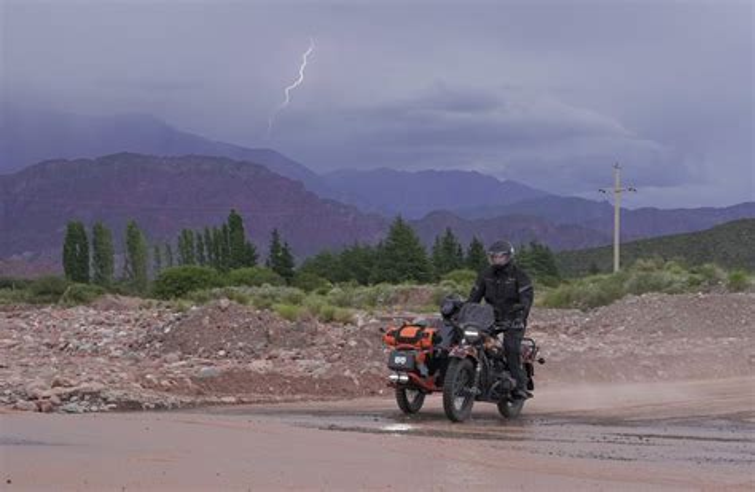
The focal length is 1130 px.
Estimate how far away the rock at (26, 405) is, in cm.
1494.1
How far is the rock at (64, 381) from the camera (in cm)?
1628.1
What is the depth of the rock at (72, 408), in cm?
1491.4
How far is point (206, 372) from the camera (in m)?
18.312
